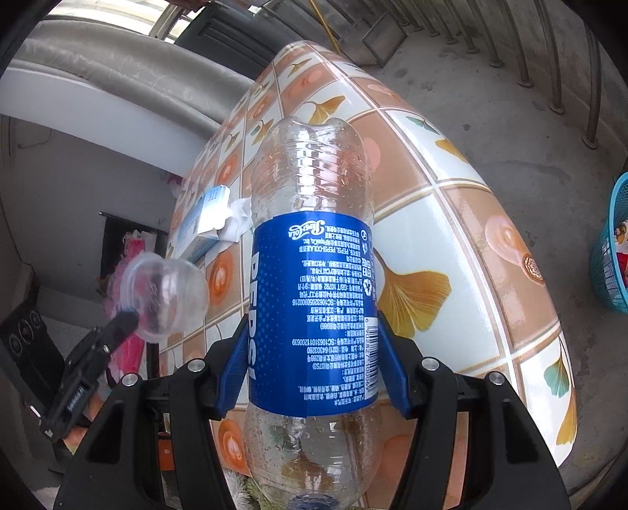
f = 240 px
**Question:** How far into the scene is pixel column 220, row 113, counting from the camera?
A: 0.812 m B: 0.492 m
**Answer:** A

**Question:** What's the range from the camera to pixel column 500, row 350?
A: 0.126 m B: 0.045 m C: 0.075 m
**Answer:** C

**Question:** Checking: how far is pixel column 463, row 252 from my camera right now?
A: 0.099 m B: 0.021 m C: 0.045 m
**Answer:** A

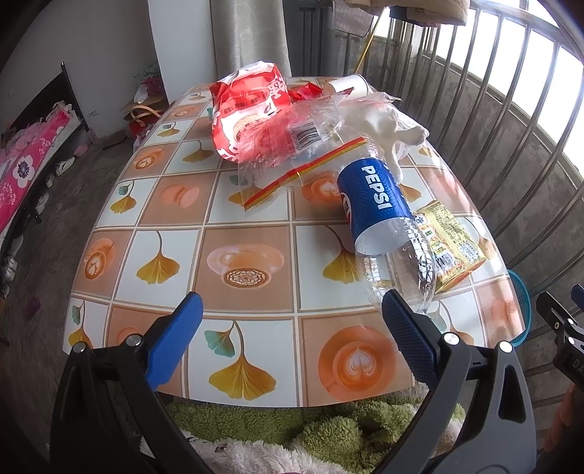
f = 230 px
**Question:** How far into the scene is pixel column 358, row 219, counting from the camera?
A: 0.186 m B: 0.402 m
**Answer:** A

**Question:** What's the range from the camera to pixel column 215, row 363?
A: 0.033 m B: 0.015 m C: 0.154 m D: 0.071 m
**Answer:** C

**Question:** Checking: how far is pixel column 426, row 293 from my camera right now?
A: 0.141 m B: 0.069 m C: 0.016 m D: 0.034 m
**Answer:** A

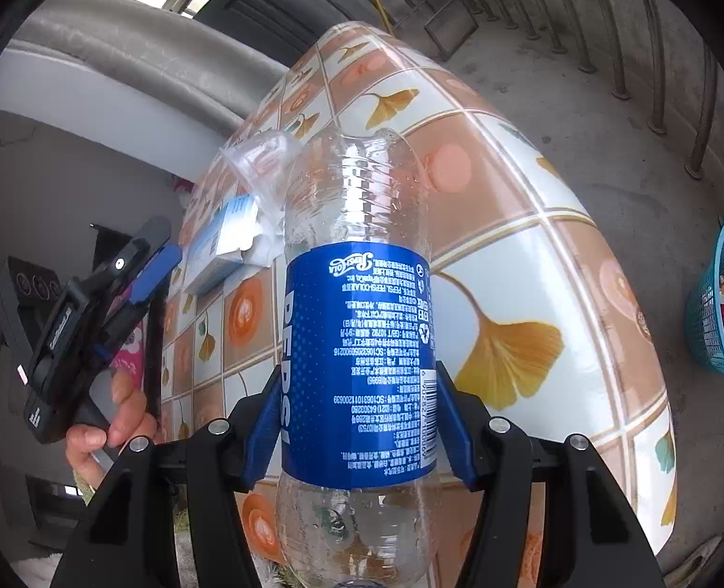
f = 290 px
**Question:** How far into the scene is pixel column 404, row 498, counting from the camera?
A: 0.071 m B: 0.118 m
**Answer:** A

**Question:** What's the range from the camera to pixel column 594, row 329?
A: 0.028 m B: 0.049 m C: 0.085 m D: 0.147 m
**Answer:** C

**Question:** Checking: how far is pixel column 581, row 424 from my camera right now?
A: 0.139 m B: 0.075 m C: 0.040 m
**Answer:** B

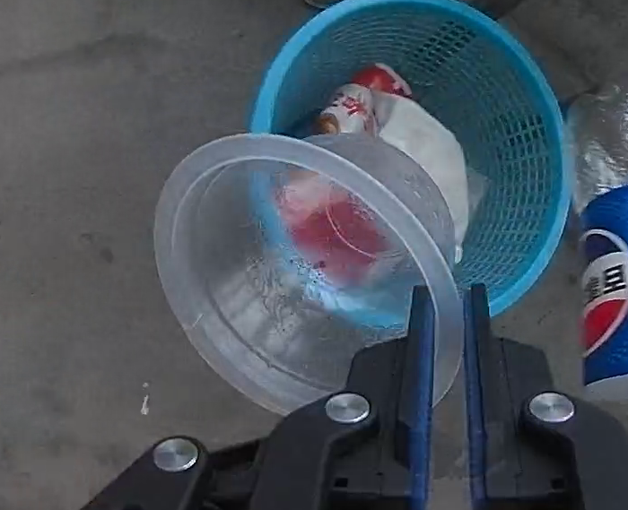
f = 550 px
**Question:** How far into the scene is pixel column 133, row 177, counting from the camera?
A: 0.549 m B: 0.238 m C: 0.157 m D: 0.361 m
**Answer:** A

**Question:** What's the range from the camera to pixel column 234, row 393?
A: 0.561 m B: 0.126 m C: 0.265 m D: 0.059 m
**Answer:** A

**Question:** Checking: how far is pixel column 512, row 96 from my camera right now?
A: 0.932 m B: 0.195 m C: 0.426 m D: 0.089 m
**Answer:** C

